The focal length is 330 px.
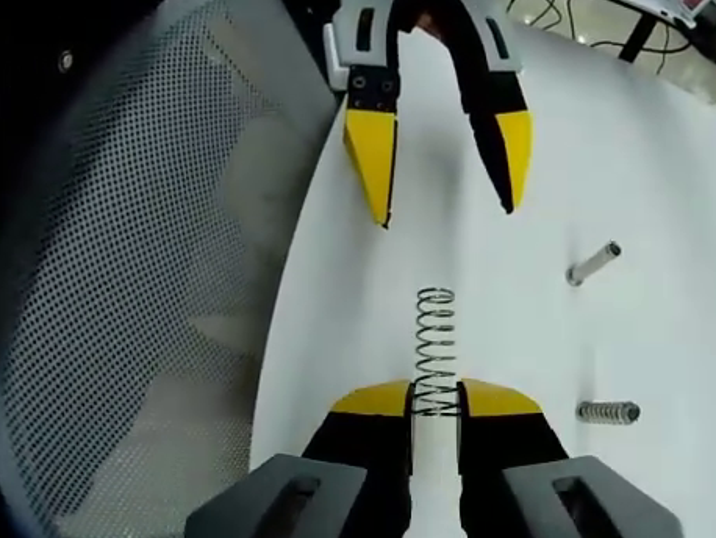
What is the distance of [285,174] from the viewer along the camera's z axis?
0.27 m

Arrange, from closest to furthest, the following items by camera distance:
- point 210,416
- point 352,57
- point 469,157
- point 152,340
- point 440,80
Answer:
point 352,57 → point 152,340 → point 210,416 → point 469,157 → point 440,80

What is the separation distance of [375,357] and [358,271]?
0.202ft

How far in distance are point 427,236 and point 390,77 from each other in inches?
5.44

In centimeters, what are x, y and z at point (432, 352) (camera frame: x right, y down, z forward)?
(4.8, 5.7, 21.2)

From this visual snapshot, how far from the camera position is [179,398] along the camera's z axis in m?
0.20

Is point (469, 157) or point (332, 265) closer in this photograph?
point (332, 265)

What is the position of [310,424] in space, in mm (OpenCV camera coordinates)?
(-35, 103, 201)

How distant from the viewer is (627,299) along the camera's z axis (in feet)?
0.69

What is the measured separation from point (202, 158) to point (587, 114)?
0.39 metres

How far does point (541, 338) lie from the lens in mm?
208

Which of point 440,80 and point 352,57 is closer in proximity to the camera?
point 352,57

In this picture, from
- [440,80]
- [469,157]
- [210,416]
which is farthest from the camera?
[440,80]

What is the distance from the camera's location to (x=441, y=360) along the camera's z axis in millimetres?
208

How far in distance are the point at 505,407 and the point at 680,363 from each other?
26.7cm

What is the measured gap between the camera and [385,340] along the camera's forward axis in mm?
217

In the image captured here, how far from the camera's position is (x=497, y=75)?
4.91 inches

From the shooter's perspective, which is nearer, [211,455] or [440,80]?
[211,455]

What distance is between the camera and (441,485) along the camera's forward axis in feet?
0.59

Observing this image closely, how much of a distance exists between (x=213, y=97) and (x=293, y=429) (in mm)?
229

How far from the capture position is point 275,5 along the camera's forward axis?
0.653ft

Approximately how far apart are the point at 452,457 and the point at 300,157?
0.27 metres

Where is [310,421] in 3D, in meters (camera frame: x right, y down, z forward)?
(-0.035, 0.101, 0.202)
